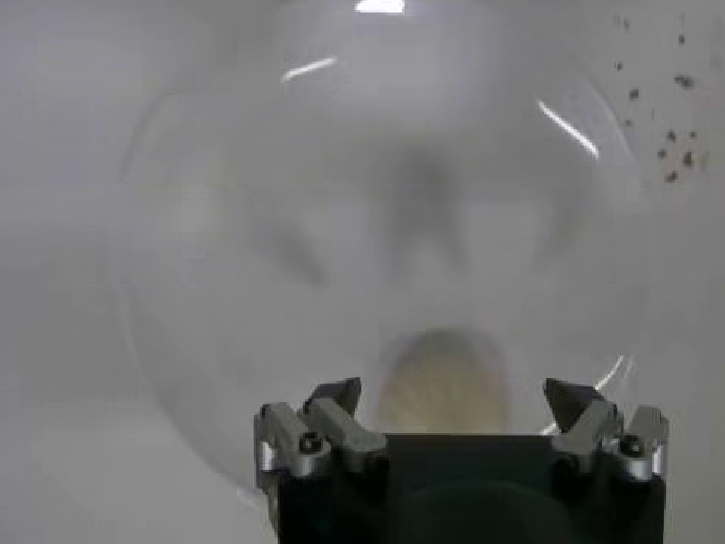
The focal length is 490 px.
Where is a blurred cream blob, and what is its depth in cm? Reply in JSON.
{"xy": [444, 382], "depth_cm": 31.1}
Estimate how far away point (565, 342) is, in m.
0.325
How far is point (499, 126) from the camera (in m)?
0.315
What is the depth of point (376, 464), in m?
0.147
